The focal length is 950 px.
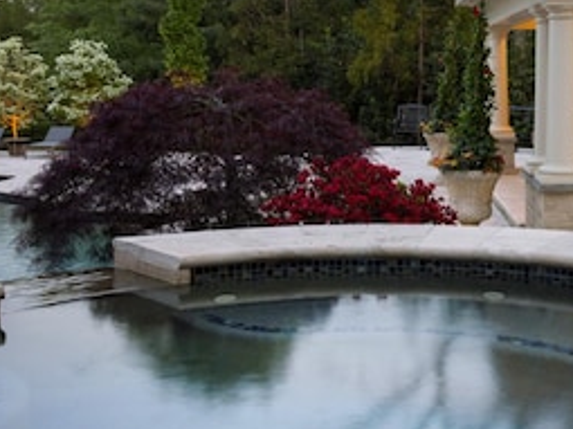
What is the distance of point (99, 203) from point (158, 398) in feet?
15.8

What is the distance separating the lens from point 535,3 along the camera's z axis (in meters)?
9.28

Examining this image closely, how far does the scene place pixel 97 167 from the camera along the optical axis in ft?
33.1

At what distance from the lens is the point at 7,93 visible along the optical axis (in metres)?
25.8

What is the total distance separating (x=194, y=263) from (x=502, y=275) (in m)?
2.43

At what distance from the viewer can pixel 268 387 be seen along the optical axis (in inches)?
223

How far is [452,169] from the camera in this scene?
10440mm

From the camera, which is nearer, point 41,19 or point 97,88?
point 97,88

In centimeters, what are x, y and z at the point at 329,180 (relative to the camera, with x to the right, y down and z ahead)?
(43, -34, 944)

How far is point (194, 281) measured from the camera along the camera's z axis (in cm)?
781

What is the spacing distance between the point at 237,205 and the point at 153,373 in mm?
4349

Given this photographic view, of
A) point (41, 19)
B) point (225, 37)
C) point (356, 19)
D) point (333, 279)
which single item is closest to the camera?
point (333, 279)

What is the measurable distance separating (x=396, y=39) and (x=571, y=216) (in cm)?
1452

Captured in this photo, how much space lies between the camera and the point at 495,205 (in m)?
11.6

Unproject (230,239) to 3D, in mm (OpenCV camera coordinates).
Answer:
(-454, 198, 8268)

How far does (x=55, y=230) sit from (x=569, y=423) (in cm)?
661

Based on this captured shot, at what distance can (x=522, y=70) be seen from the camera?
20761 mm

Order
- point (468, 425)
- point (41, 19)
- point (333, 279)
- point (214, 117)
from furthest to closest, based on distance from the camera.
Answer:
point (41, 19), point (214, 117), point (333, 279), point (468, 425)

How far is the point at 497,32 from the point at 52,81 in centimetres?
1526

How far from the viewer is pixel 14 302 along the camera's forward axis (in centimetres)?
758

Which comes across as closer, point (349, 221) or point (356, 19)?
point (349, 221)

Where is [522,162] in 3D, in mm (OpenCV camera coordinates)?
(2769, -593, 10917)

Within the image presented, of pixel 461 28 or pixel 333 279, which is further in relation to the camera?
pixel 461 28
